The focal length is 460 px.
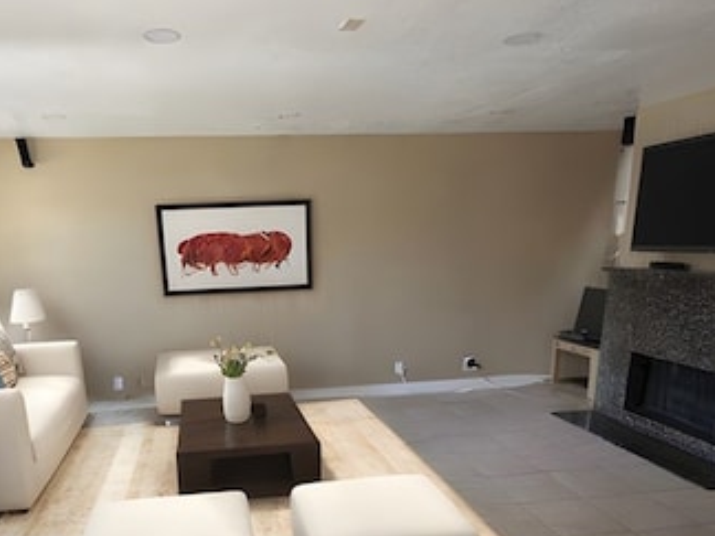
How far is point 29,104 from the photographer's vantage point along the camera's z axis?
2.73 m

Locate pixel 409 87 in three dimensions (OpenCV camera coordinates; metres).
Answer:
(0.26, -1.15, 3.14)

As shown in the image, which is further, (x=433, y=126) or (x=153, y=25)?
(x=433, y=126)

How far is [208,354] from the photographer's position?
13.4ft

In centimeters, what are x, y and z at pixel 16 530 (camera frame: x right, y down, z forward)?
(-188, 144, 210)

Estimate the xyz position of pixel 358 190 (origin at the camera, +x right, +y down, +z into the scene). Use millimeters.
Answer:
(-90, -732, 4595)

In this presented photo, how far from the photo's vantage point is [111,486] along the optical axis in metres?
2.61

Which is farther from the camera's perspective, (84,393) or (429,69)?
(84,393)

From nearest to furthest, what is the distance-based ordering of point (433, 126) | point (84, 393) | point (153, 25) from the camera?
point (153, 25) → point (84, 393) → point (433, 126)

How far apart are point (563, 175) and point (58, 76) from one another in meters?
4.58

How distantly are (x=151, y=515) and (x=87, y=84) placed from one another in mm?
2340

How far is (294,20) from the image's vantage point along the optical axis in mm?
1991

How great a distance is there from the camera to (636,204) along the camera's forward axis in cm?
413

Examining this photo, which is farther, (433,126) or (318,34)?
(433,126)

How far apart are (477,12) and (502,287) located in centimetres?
337

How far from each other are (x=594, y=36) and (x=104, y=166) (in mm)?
3664

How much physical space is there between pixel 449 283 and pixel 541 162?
150 cm

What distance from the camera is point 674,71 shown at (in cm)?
326

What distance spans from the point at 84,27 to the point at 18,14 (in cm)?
24

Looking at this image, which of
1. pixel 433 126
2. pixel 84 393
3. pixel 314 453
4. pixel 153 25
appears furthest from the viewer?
pixel 433 126

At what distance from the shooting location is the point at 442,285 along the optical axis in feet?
16.1

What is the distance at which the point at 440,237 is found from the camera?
4852 mm

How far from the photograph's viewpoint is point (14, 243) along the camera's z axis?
3.63 m
